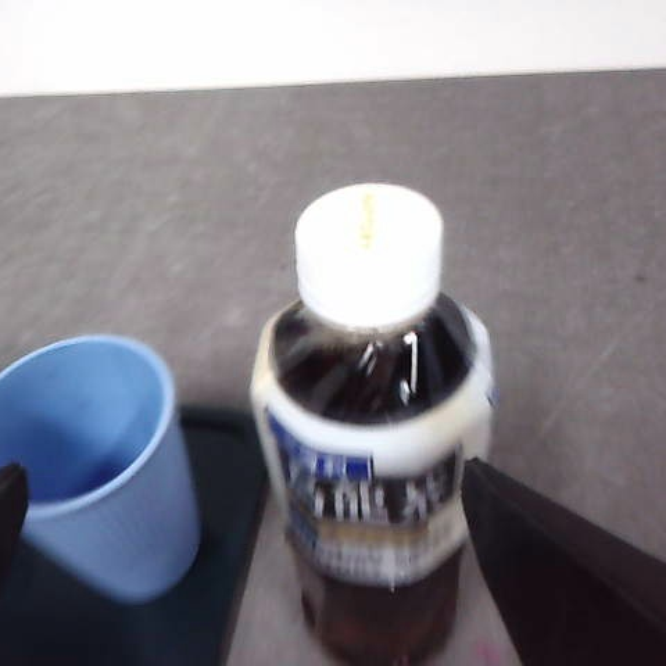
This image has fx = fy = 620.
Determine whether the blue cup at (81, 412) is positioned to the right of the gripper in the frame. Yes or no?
no
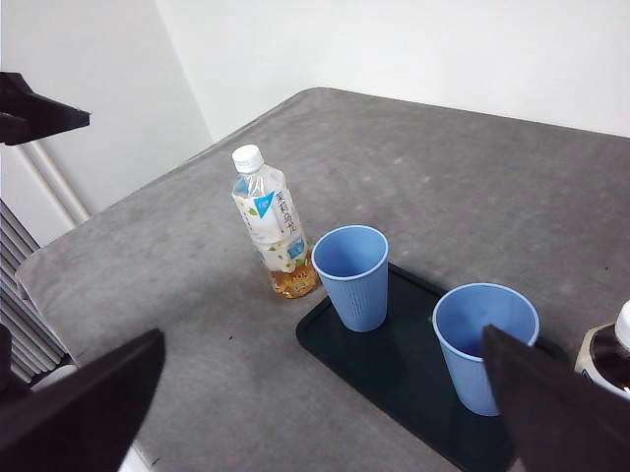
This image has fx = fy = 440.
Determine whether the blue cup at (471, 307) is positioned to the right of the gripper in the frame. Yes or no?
yes
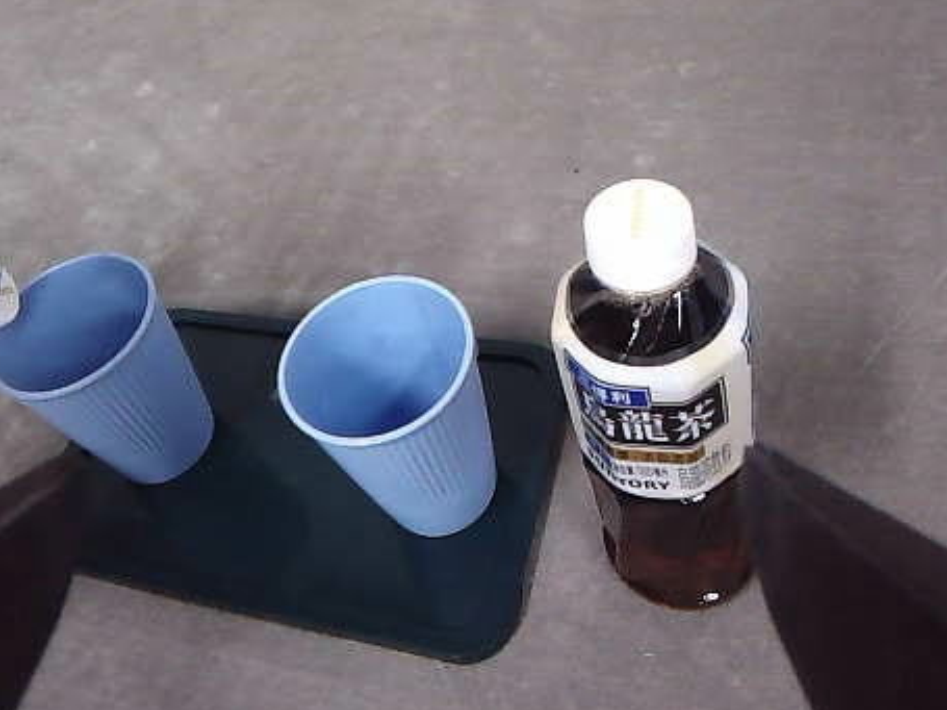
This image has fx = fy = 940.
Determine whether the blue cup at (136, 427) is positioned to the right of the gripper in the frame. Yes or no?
no
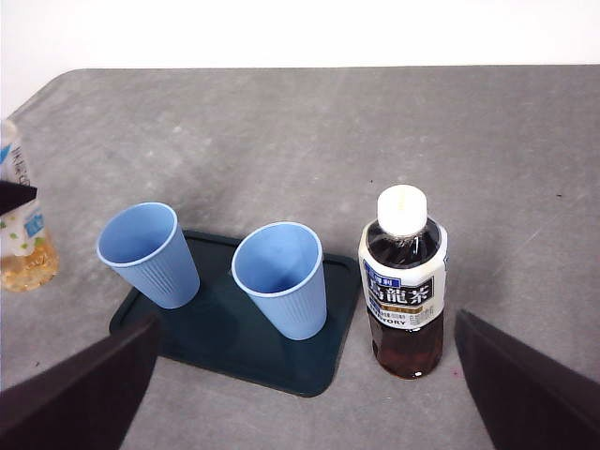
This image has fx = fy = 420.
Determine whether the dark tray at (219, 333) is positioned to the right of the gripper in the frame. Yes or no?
no
